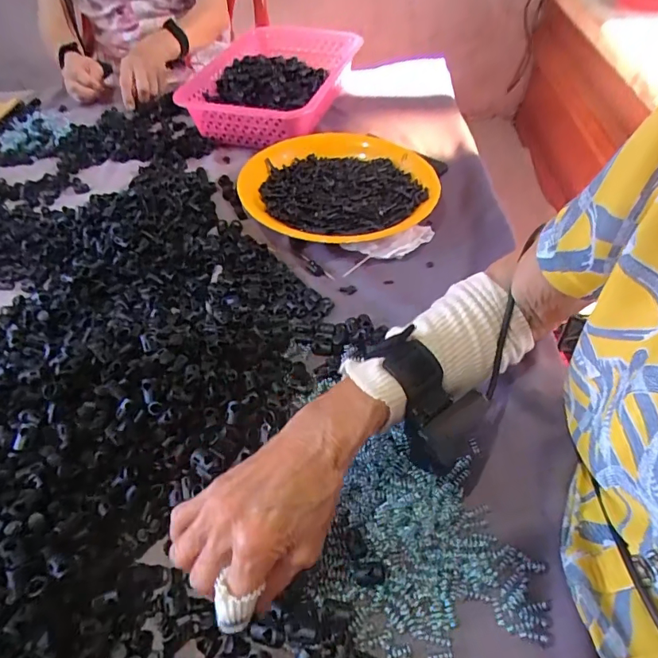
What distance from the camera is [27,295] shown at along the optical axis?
1.751 ft

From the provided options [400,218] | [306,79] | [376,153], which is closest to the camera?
[400,218]

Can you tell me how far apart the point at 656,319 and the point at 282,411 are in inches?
10.65

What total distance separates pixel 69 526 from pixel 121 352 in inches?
5.68

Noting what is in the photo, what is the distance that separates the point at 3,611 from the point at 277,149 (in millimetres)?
569

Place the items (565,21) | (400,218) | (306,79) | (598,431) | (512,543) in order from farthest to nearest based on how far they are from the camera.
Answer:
(565,21)
(306,79)
(400,218)
(512,543)
(598,431)

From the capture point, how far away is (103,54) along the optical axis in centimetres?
104.7

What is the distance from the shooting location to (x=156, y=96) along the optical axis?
2.689 feet

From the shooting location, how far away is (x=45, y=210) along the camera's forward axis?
640 mm

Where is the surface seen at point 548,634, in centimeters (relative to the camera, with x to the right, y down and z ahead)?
(14.3, 19.9, 30.7)

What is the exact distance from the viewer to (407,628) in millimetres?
313

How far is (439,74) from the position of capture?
0.982 metres

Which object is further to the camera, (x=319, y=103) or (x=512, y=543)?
(x=319, y=103)

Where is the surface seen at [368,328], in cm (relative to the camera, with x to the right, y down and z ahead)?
(3.9, 0.0, 47.3)

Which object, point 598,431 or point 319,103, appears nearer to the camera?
point 598,431

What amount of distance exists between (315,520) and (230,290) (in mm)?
297

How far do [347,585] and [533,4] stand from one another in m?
1.735

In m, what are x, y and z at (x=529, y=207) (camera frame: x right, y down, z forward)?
(0.839, -0.510, 1.975)

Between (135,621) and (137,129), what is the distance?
68.9 centimetres

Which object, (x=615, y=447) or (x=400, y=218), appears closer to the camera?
(x=615, y=447)

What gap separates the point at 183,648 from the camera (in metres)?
0.315

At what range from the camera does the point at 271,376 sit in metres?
0.424

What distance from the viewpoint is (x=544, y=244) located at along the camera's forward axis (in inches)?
12.73
